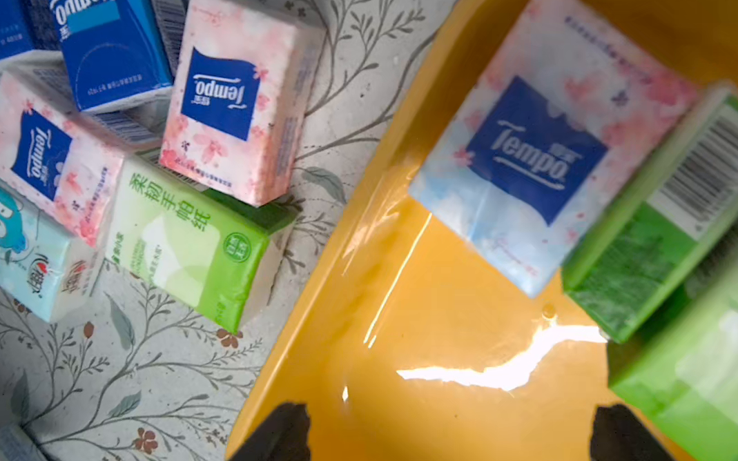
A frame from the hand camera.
Give me the range from the camera to the teal cartoon pack. Answer in a sentence. -> Its depth is about 271 millimetres.
Let me know the depth of the pink-and-white pack located at x=544, y=145. Tell me briefly. -> Around 126 millimetres.
What's the front-to-back distance from the spot at pixel x=221, y=63 to the spot at pixel x=105, y=115, relative to the camera? Answer in a sentence. -> That's about 47 millimetres.
the depth at the spot at pixel x=215, y=420? Answer in a sentence. -> It's about 292 millimetres away.
